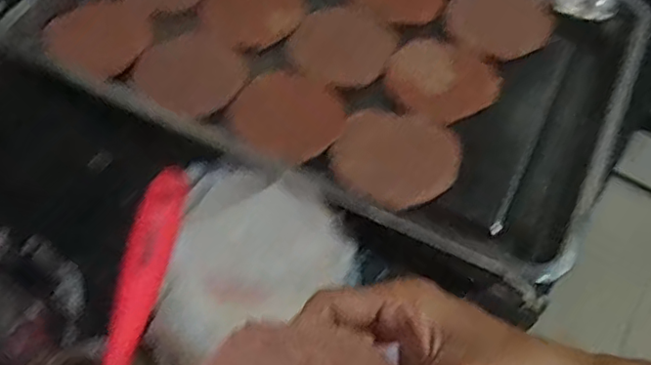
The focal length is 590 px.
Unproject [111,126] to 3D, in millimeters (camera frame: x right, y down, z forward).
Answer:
(-211, -55, 572)

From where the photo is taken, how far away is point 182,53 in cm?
61.4

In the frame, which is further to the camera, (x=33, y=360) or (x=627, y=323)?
(x=627, y=323)

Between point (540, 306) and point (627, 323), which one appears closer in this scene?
point (540, 306)

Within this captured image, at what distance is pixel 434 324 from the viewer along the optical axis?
0.250 metres

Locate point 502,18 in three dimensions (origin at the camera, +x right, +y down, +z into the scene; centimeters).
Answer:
(19.1, -17.8, 63.9)

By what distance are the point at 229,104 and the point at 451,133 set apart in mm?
215

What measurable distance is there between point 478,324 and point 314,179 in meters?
0.271

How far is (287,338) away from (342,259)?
0.267 m

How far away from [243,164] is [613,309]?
1672 mm

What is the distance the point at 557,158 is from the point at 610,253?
1.355m

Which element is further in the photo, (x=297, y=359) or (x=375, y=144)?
(x=375, y=144)

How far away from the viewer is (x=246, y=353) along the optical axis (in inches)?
8.72

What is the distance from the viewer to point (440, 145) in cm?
54.1

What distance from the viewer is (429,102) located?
0.582m

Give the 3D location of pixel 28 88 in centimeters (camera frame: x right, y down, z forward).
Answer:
(-28.1, -8.9, 54.7)

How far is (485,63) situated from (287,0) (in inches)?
8.87

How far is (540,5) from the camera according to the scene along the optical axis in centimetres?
65.4

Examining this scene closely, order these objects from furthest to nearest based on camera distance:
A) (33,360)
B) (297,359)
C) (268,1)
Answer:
(268,1) → (33,360) → (297,359)

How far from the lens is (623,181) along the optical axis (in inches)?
65.42

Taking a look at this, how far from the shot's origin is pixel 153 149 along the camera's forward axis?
1.907 feet

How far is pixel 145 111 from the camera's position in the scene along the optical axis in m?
0.521

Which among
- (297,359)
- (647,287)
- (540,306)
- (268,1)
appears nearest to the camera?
(297,359)
